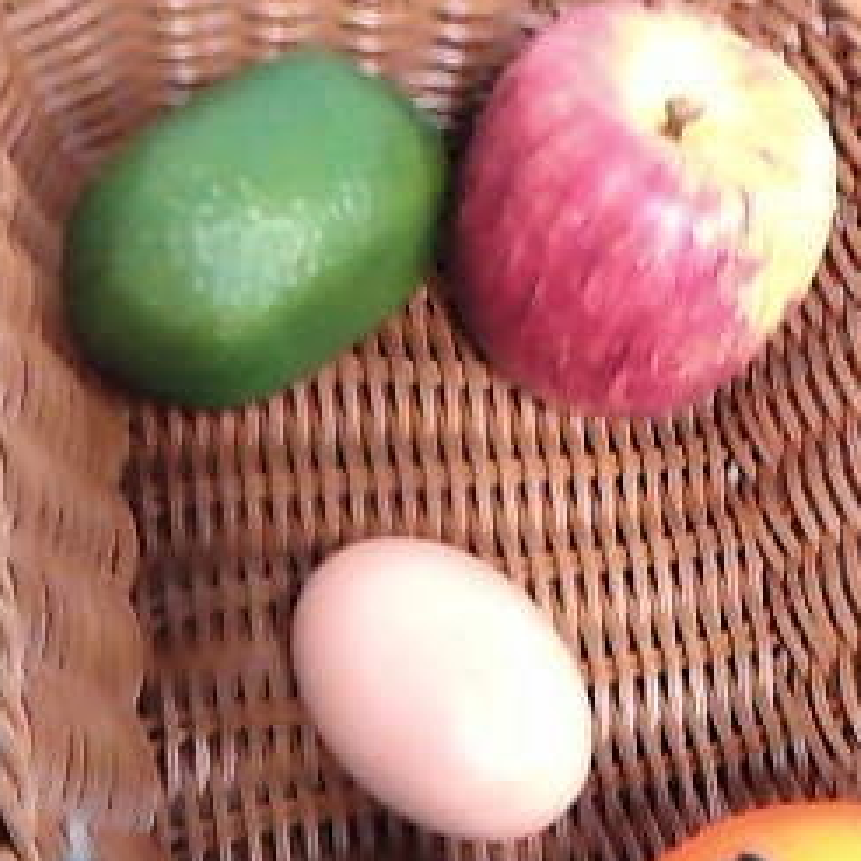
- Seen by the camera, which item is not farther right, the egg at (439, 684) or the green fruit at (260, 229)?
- the green fruit
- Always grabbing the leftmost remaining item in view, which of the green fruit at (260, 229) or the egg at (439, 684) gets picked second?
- the egg
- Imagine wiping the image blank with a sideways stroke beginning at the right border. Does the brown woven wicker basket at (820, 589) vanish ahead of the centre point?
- yes
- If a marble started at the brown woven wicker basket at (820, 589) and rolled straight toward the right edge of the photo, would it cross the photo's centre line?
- no
